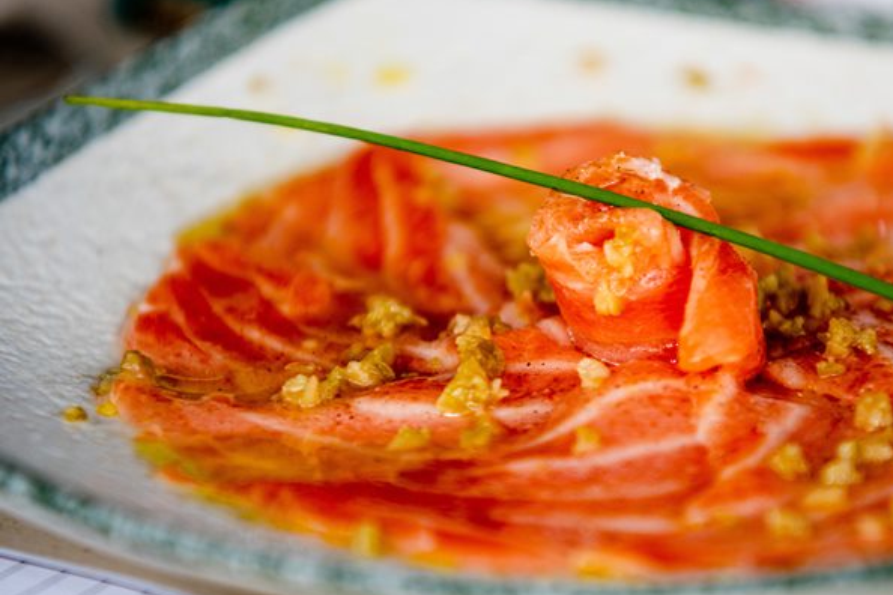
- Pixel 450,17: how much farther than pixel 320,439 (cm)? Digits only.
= 12.6
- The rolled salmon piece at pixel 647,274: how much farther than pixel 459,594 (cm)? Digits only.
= 5.9
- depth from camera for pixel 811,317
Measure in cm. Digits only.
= 36.8
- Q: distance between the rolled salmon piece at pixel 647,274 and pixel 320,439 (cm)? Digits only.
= 6.2
